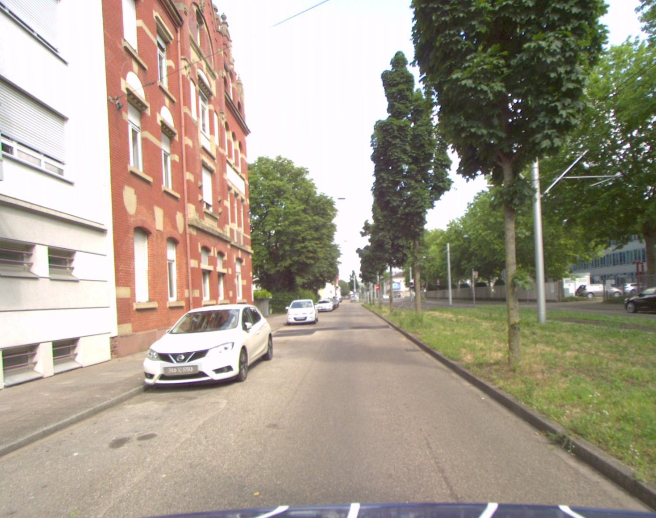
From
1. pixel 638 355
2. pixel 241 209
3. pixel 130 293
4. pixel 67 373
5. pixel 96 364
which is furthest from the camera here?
pixel 241 209

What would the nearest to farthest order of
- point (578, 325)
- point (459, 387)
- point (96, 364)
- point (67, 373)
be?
1. point (459, 387)
2. point (67, 373)
3. point (96, 364)
4. point (578, 325)

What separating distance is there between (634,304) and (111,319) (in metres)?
23.9

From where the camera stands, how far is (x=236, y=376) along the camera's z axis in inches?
297

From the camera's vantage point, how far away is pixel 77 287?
10144 mm

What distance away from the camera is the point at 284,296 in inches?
1721

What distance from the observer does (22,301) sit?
8484 millimetres

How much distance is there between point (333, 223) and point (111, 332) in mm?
37990

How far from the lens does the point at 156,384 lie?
7.04 m

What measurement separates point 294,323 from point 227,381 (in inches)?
639

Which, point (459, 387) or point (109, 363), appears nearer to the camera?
point (459, 387)

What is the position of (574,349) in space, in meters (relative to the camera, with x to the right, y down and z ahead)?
(6.10, 2.22, 9.44)

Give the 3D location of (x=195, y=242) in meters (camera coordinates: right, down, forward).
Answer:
(-5.34, -0.61, 17.28)

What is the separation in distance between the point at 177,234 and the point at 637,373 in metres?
14.7

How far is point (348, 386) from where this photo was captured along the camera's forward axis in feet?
24.2

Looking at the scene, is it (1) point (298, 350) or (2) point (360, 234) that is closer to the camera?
(1) point (298, 350)

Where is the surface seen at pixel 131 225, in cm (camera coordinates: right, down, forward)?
(-577, -94, 1274)

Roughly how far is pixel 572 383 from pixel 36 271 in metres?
10.4

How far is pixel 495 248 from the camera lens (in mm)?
44242

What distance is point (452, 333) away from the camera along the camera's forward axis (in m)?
14.5

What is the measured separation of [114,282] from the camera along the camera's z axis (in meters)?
11.6

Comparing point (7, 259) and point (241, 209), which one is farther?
point (241, 209)

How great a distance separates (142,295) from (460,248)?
46.9 m
